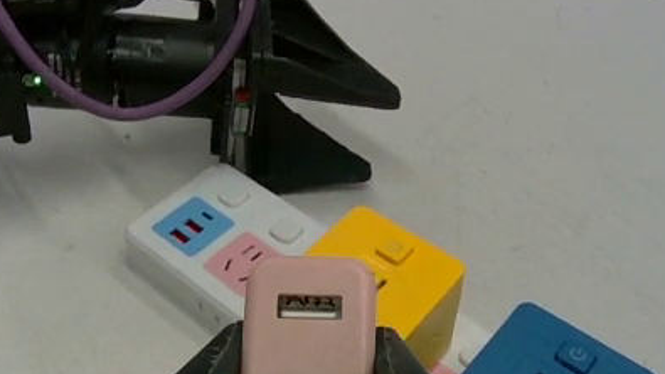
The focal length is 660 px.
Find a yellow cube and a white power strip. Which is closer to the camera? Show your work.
Yellow cube: at (418, 277), depth: about 27.4 cm
White power strip: at (197, 243), depth: about 36.3 cm
Comparison: 27.4 < 36.3
Closer to the camera: yellow cube
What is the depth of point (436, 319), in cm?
27.8
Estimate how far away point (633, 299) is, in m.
0.377
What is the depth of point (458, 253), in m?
0.399
